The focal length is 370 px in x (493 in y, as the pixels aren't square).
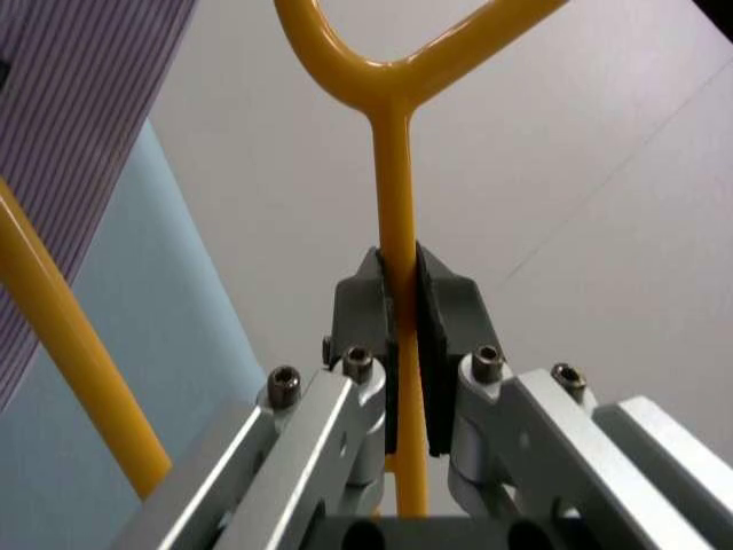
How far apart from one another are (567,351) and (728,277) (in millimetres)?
395

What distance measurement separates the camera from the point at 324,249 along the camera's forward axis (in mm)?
727

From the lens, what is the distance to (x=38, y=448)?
1.533ft

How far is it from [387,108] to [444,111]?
768 millimetres

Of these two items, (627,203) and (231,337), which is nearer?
(231,337)

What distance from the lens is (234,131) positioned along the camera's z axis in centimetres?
78.3

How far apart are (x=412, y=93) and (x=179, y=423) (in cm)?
50.9

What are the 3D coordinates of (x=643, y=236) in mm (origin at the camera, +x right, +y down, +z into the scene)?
(603, -66, 790)

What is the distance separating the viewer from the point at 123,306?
21.56 inches

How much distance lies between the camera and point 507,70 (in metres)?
0.84

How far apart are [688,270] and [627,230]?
0.14 m

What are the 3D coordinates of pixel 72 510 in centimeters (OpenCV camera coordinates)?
(-35.7, 21.5, 45.0)

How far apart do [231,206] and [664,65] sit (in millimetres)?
1007

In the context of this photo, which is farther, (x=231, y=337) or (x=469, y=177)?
(x=469, y=177)

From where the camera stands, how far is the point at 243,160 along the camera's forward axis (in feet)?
2.51

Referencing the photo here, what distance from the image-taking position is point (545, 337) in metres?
0.71

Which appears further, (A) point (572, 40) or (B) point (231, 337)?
(A) point (572, 40)

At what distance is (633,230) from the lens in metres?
0.79

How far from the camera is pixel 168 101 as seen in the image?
779 millimetres

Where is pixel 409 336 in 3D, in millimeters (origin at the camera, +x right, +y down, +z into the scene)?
(16, 15, 125)

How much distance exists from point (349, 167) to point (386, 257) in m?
0.68
